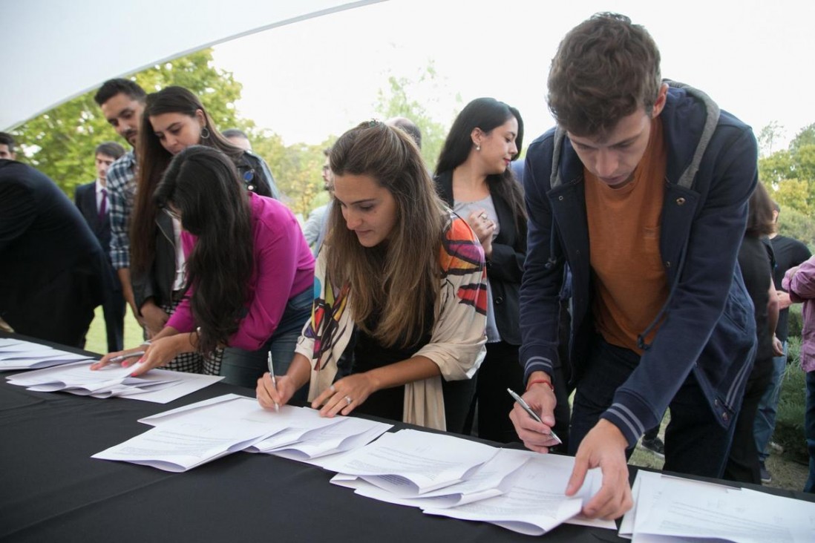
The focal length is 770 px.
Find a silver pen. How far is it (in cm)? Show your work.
Position in the image: (531, 412)
Edge pixels: (507, 389), (562, 443)
Size in pixels = √((562 - 507)² + (443 - 389)²) = 77 px
Actual size ≈ 13.0 cm
Distance = focal length × actual size / size in pixels = 770 × 13.0 / 77 = 130.0 cm
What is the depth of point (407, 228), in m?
1.647
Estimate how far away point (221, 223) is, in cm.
184.3
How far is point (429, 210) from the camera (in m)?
1.669
